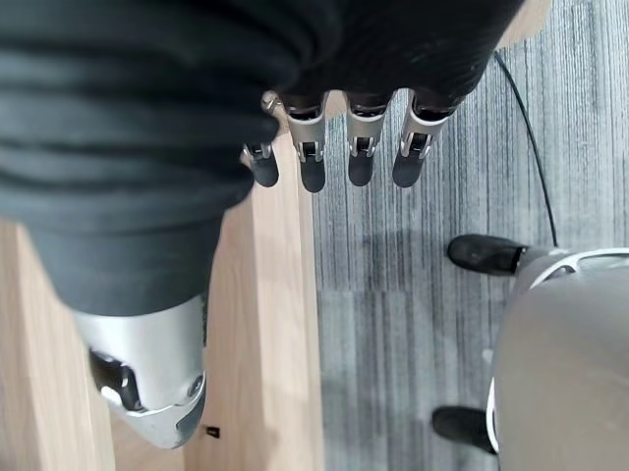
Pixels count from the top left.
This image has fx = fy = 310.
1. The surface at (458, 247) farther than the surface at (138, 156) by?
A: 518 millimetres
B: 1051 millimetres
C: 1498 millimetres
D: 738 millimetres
A
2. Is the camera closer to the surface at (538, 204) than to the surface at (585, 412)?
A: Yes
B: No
B
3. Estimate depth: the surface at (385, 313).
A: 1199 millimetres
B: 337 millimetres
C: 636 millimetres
C
